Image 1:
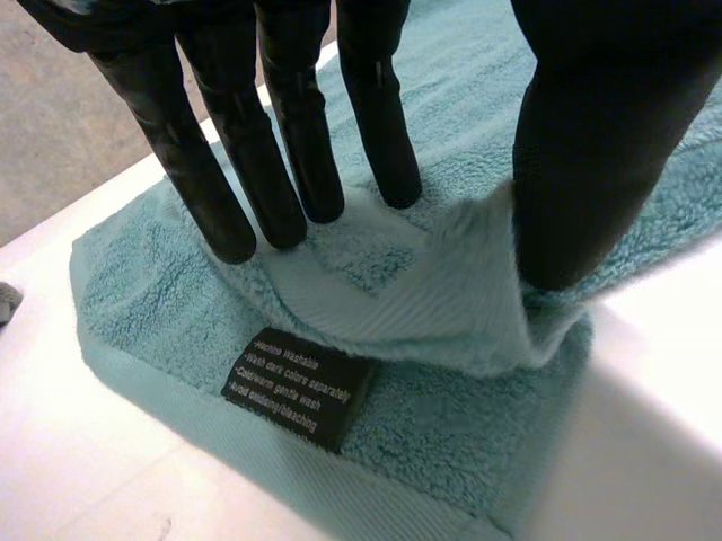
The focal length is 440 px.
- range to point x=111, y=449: 16.1 centimeters
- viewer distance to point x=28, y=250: 47.7 centimeters
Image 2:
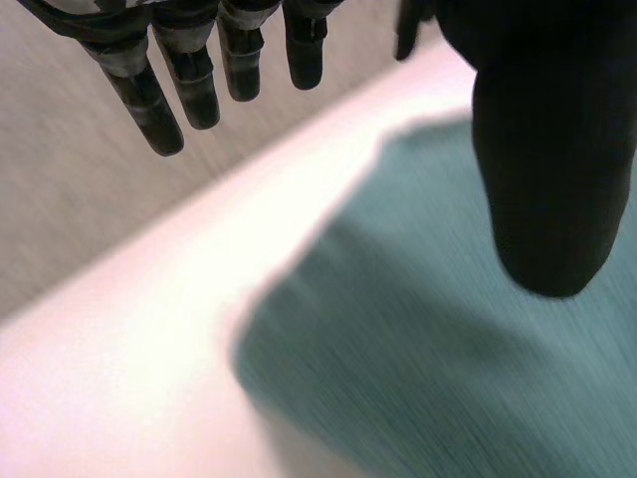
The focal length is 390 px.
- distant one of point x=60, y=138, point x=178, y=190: Point x=178, y=190
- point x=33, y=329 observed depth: 48.2 centimeters
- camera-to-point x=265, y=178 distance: 55.1 centimeters
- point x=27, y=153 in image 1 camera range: 53.7 centimeters
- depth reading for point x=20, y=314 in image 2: 55.6 centimeters
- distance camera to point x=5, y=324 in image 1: 30.9 centimeters
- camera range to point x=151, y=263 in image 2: 48.0 centimeters
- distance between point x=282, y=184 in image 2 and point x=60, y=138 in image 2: 32.3 centimeters
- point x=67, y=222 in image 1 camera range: 49.8 centimeters
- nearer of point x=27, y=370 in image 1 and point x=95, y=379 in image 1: Point x=95, y=379 in image 1
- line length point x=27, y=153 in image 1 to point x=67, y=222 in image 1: 12.2 centimeters
